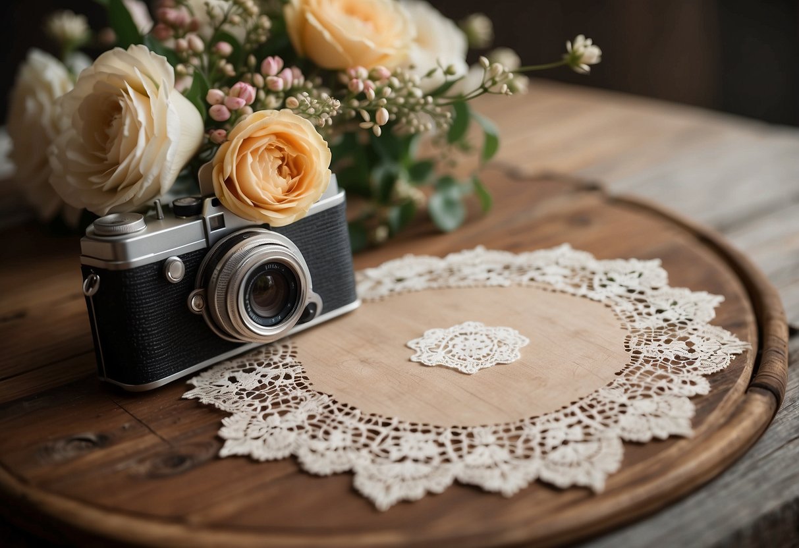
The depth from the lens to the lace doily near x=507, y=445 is 53 centimetres.
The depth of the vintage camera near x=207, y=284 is 58 centimetres.
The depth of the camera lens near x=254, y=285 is 59 centimetres.
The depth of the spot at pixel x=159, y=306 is 57 centimetres.
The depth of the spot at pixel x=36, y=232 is 81 centimetres.
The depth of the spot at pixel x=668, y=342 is 60 centimetres.
